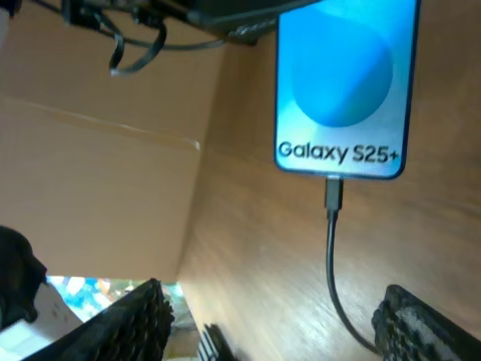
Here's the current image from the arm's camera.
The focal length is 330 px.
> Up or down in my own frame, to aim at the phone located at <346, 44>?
up
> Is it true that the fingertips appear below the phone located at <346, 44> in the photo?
yes
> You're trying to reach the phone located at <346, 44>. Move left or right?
right
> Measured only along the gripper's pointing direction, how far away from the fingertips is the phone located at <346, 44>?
4.4 inches
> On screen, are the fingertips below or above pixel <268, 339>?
above
